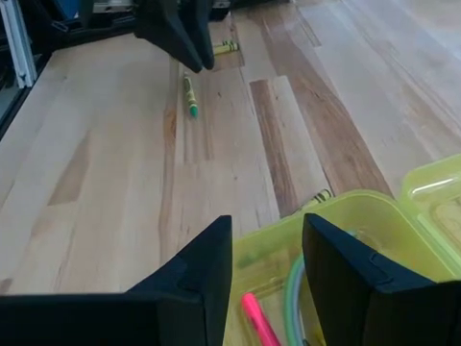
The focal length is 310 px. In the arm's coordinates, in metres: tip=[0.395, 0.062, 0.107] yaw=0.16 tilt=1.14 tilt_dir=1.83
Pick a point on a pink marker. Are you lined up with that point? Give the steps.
Pink marker: pixel (251, 304)
Going straight down, the gripper lands at: (292, 327)
Gap right in the picture ≈ -0.023 m
Gap up in the picture ≈ 0.013 m
Picture right, in the arm's axes = (cos(yaw), sin(yaw)) = (cos(0.16), sin(0.16)) = (0.987, 0.159)
Picture up, in the arm's axes = (-sin(yaw), cos(yaw)) = (-0.159, 0.987)
Move = gap right * picture right + gap up * picture up = -0.023 * (0.987, 0.159) + 0.013 * (-0.159, 0.987) = (-0.025, 0.009) m
New position = tip + move = (0.395, 0.062) + (-0.025, 0.009) = (0.370, 0.071) m
Length of the move = sqrt((-0.025)^2 + 0.009^2) = 0.027 m
Lined up (within 0.02 m)? 0.027 >= 0.02, so no
